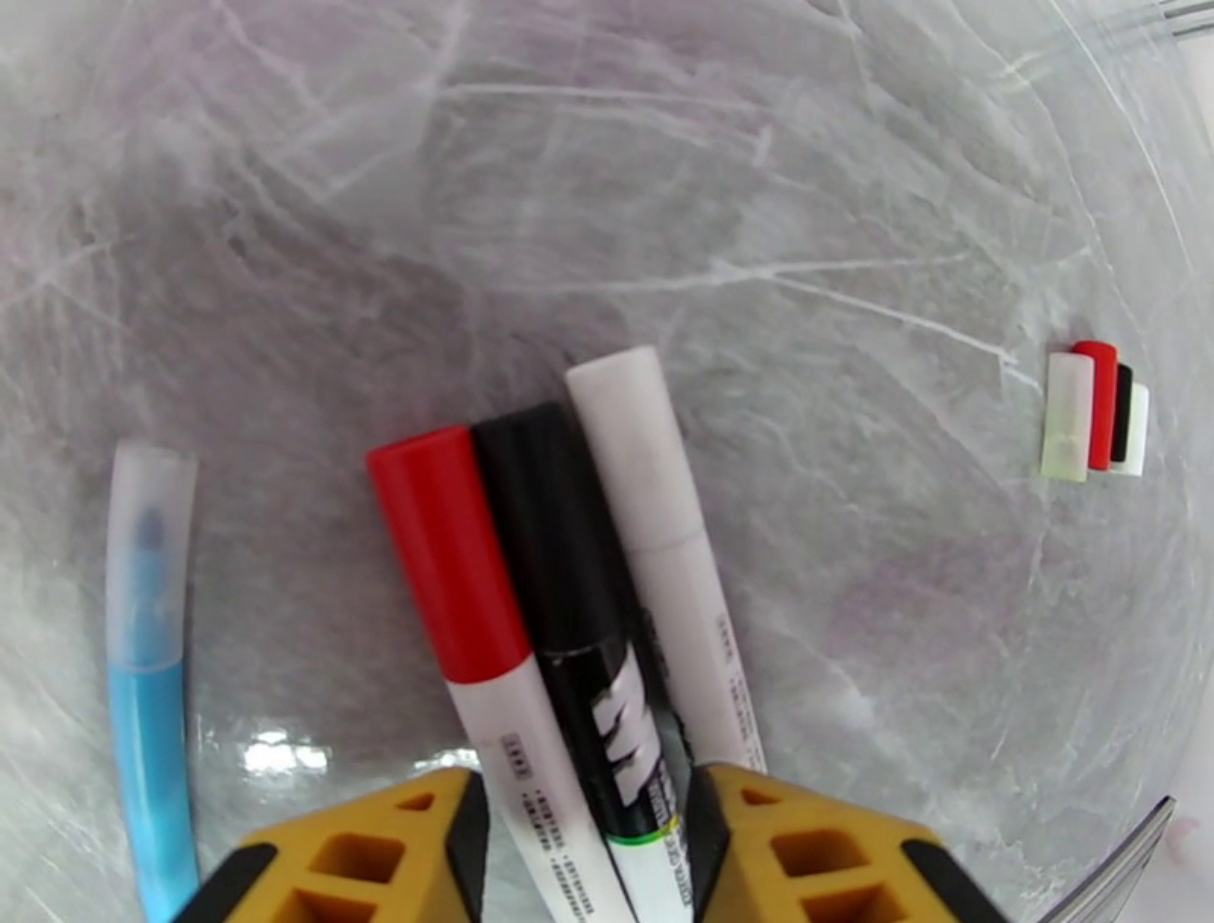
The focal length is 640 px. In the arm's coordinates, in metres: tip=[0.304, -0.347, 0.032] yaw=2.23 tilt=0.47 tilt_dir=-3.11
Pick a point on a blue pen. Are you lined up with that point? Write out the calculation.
Blue pen: at (149, 668)
Going straight down, the gripper lands at: (587, 755)
Offset right in the picture: about -0.075 m
Offset up in the picture: about 0.016 m
Picture right, in the arm's axes = (cos(yaw), sin(yaw)) = (cos(2.23), sin(2.23)) = (-0.612, 0.790)
Picture up, in the arm's axes = (-sin(yaw), cos(yaw)) = (-0.790, -0.612)
Move = offset right * picture right + offset up * picture up = -0.075 * (-0.612, 0.790) + 0.016 * (-0.790, -0.612) = (0.033, -0.069) m
Goal = tip + move = (0.304, -0.347) + (0.033, -0.069) = (0.337, -0.416) m
Length of the move = sqrt(0.033^2 + (-0.069)^2) = 0.076 m
Lined up (within 0.02 m)? 0.076 >= 0.02, so no
